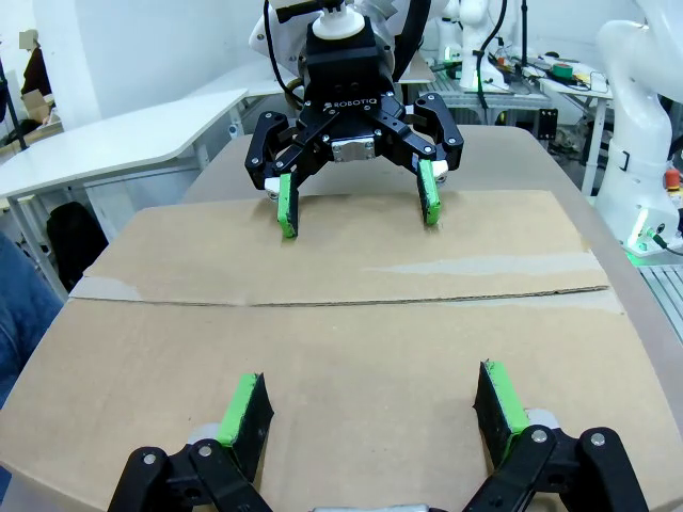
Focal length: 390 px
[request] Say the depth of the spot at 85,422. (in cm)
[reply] Roughly 14.8cm.
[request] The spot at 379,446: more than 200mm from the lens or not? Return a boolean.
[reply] False
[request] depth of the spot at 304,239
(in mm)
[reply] Roughly 248mm.
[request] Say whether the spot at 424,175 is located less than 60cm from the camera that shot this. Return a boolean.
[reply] True
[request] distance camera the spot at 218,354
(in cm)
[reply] Roughly 18.0cm.
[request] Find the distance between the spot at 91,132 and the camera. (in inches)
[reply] Roughly 43.2in.
